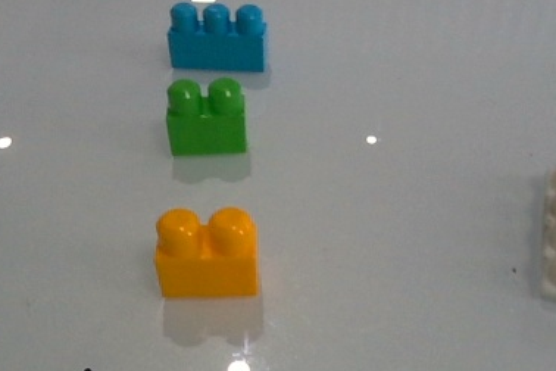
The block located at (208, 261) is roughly 6.2 centimetres across.
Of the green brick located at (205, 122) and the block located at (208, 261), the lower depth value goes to the block.
